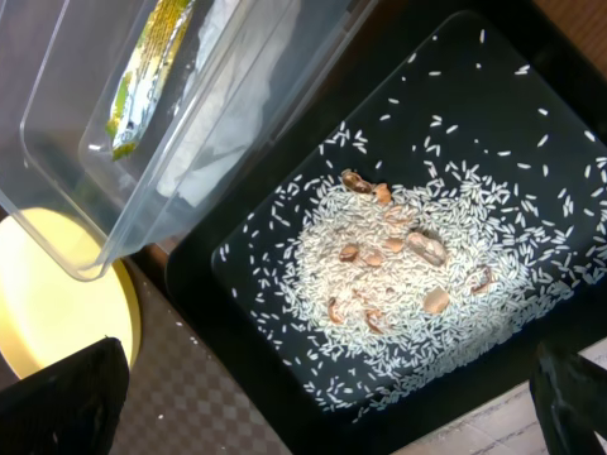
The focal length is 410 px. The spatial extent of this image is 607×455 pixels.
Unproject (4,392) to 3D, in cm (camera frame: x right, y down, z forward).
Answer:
(-5.0, 2.8, 7.1)

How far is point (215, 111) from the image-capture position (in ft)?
0.81

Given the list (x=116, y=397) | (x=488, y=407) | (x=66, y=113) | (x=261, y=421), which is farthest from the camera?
(x=261, y=421)

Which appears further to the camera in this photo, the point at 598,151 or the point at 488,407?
the point at 488,407

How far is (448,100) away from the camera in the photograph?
0.23m

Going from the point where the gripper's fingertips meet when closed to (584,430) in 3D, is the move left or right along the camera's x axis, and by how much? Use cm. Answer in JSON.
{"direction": "right", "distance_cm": 5.2}

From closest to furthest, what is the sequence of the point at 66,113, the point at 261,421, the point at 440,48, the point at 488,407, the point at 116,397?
the point at 116,397 → the point at 440,48 → the point at 488,407 → the point at 66,113 → the point at 261,421

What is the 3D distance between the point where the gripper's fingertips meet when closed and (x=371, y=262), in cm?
17.4

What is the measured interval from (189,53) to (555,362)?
273 millimetres

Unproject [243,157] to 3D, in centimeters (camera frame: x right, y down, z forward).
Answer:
(-4.0, -4.7, 27.9)

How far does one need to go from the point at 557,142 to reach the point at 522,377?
130mm

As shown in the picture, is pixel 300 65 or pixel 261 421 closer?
pixel 300 65

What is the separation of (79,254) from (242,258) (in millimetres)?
108

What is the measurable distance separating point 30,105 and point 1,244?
17.8 cm

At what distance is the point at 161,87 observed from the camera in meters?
0.29

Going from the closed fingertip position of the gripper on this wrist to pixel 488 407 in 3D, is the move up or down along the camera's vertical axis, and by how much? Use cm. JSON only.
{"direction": "down", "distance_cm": 8.0}

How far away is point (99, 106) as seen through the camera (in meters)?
0.31

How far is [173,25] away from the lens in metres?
0.27

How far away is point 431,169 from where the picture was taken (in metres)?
0.24

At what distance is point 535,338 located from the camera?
231 mm

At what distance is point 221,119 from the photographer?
26.5 cm

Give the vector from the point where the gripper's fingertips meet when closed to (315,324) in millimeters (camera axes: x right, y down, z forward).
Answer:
(4, 34, 197)

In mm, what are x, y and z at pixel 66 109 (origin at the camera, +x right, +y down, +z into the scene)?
(-165, -82, 292)

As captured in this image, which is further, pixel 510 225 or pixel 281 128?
pixel 281 128

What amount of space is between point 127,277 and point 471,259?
0.879 ft

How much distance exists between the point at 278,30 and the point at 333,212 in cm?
11.7

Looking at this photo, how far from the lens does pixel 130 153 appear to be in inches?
12.37
